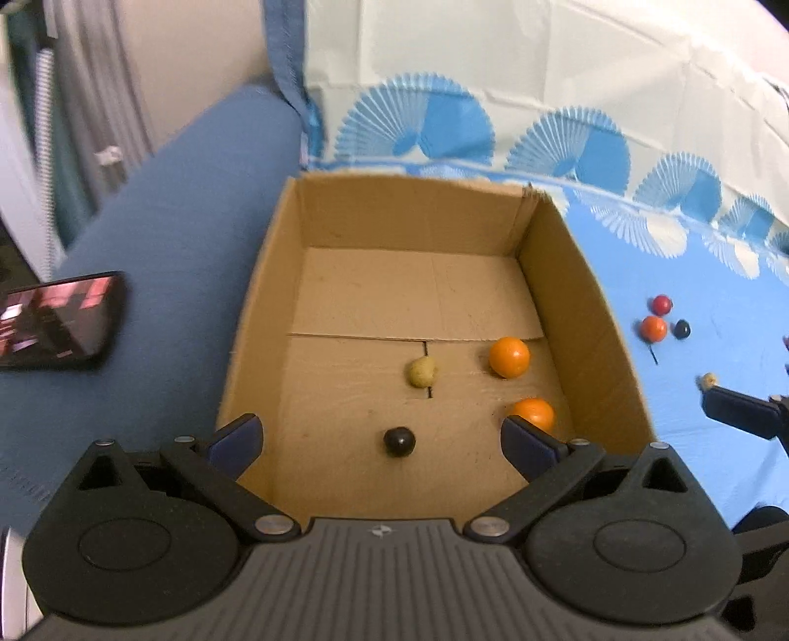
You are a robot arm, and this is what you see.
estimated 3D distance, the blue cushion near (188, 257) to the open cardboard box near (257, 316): 8.9 cm
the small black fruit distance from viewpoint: 27.8 cm
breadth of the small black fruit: 2.5 cm
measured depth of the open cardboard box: 26.0 cm
